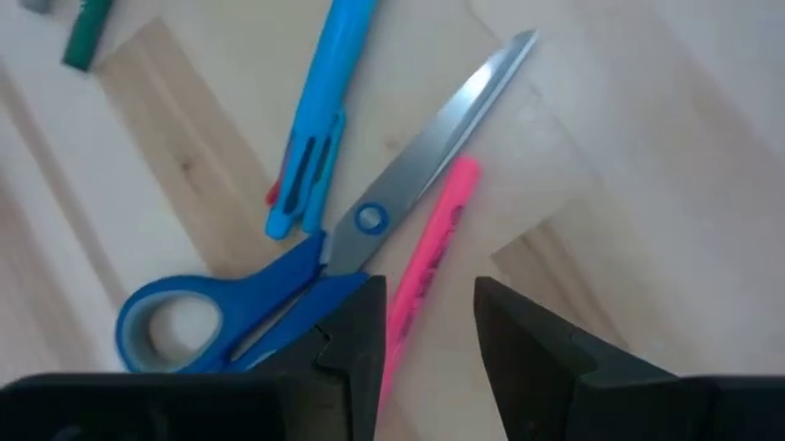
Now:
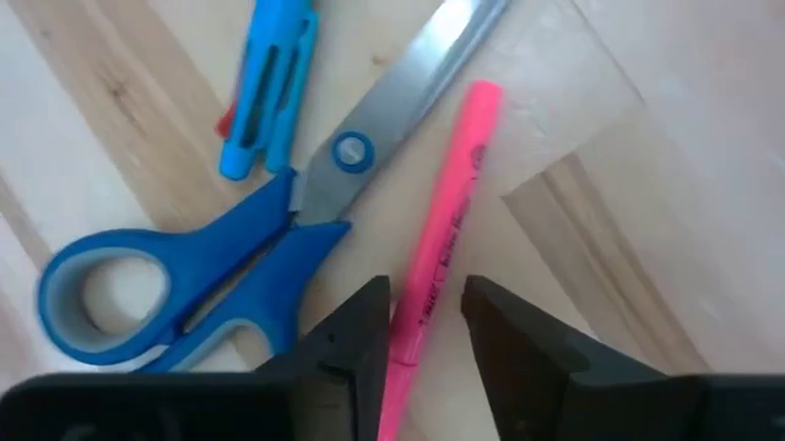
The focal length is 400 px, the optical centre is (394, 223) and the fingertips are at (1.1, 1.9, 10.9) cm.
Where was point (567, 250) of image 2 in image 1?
[544, 299]
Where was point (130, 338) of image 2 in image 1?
[187, 365]
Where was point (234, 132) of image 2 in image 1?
[279, 202]
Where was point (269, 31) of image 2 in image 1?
[309, 125]
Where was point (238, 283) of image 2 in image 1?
[277, 321]
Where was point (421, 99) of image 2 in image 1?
[428, 174]
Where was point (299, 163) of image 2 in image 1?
[329, 225]
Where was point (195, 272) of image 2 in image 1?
[243, 311]
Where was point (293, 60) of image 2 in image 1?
[326, 147]
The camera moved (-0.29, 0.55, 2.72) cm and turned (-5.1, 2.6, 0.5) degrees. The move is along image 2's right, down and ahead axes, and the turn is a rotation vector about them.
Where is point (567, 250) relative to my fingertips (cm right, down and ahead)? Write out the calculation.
In image 1: (544, 299)
Lens distortion: small
With the camera's turn undone = (544, 299) rotated by (5.1, -2.6, -0.5) degrees = (522, 261)
Parallax in x = 522 − 567 = -45 px
Pixels from centre = 522 − 394 = 128 px
Depth = (focal length × move right − pixels from centre × move ahead) / parallax = (400 × (-0.29) − 128 × 2.72) / (-45) = (-116 − 348.16) / (-45) = -464.16 / (-45) = 10.3 cm
Right of the camera = (x − centre x) × depth / focal length = (567 − 394) × 10.3 / 400 = 4.5 cm
Down from the camera = (y − centre y) × depth / focal length = (250 − 223) × 10.3 / 400 = 0.7 cm
Offset = (right, down, depth) − fingertips = (4.5, 0.7, 10.3) − (1.1, 1.9, 10.9) = (3.4, -1.2, -0.6) cm
Between the fingers? maybe
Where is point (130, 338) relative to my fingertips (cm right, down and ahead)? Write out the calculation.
In image 1: (187, 365)
Lens distortion: small
With the camera's turn undone = (187, 365) rotated by (5.1, -2.6, -0.5) degrees = (171, 331)
Parallax in x = 171 − 130 = 41 px
Pixels from centre = 171 − 394 = -223 px
Depth = (focal length × move right − pixels from centre × move ahead) / parallax = (400 × (-0.29) − (-223) × 2.72) / 41 = (-116 − (-606.56)) / 41 = 490.56 / 41 = 12.0 cm
Right of the camera = (x − centre x) × depth / focal length = (130 − 394) × 12.0 / 400 = -7.9 cm
Down from the camera = (y − centre y) × depth / focal length = (338 − 223) × 12.0 / 400 = 3.5 cm
Offset = (right, down, depth) − fingertips = (-7.9, 3.5, 12.0) − (1.1, 1.9, 10.9) = (-9.0, 1.6, 1.1) cm
Between the fingers? no
